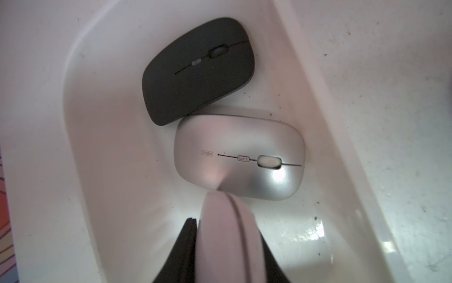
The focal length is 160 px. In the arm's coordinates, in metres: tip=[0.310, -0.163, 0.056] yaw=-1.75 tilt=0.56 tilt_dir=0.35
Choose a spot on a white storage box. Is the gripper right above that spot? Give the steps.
White storage box: pixel (80, 102)
Spot straight below the gripper: (227, 228)
Error right in the image ≈ -0.120 m
Error up in the image ≈ 0.078 m
Image right, in the arm's axes = (cos(yaw), sin(yaw)) = (cos(-1.75), sin(-1.75)) = (-0.178, -0.984)
Image up, in the arm's axes = (-sin(yaw), cos(yaw)) = (0.984, -0.178)
Move = error right · image right + error up · image up = -0.120 · (-0.178, -0.984) + 0.078 · (0.984, -0.178) = (0.098, 0.104) m
Target = tip + move = (0.310, -0.163) + (0.098, 0.104) = (0.408, -0.059) m
Length of the move = √(0.098² + 0.104²) = 0.143 m
Lined up (within 0.02 m)? 0.143 ≥ 0.02, so no
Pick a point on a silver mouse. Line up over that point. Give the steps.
Silver mouse: pixel (239, 156)
Spot straight below the gripper: (227, 228)
Error right in the image ≈ 0.003 m
Error up in the image ≈ 0.038 m
Image right, in the arm's axes = (cos(yaw), sin(yaw)) = (cos(-1.75), sin(-1.75)) = (-0.178, -0.984)
Image up, in the arm's axes = (-sin(yaw), cos(yaw)) = (0.984, -0.178)
Move = error right · image right + error up · image up = 0.003 · (-0.178, -0.984) + 0.038 · (0.984, -0.178) = (0.037, -0.010) m
Target = tip + move = (0.310, -0.163) + (0.037, -0.010) = (0.347, -0.173) m
Length of the move = √(0.037² + (-0.010)²) = 0.038 m
Lined up to begin with (within 0.02 m)? 0.038 ≥ 0.02, so no
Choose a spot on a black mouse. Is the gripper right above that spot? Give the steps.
Black mouse: pixel (197, 71)
Spot straight below the gripper: (227, 228)
Error right in the image ≈ -0.031 m
Error up in the image ≈ 0.101 m
Image right, in the arm's axes = (cos(yaw), sin(yaw)) = (cos(-1.75), sin(-1.75)) = (-0.178, -0.984)
Image up, in the arm's axes = (-sin(yaw), cos(yaw)) = (0.984, -0.178)
Move = error right · image right + error up · image up = -0.031 · (-0.178, -0.984) + 0.101 · (0.984, -0.178) = (0.105, 0.013) m
Target = tip + move = (0.310, -0.163) + (0.105, 0.013) = (0.415, -0.150) m
Length of the move = √(0.105² + 0.013²) = 0.106 m
Lined up (within 0.02 m)? 0.106 ≥ 0.02, so no
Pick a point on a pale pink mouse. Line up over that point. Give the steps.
Pale pink mouse: pixel (220, 240)
Spot straight below the gripper: (227, 228)
Error right in the image ≈ 0.004 m
Error up in the image ≈ 0.007 m (as if seen from straight overhead; perspective puts the point's pixel below the landing spot)
Image right, in the arm's axes = (cos(yaw), sin(yaw)) = (cos(-1.75), sin(-1.75)) = (-0.178, -0.984)
Image up, in the arm's axes = (-sin(yaw), cos(yaw)) = (0.984, -0.178)
Move = error right · image right + error up · image up = 0.004 · (-0.178, -0.984) + 0.007 · (0.984, -0.178) = (0.006, -0.005) m
Target = tip + move = (0.310, -0.163) + (0.006, -0.005) = (0.316, -0.168) m
Length of the move = √(0.006² + (-0.005)²) = 0.008 m
Lined up to begin with (within 0.02 m)? 0.008 < 0.02, so yes
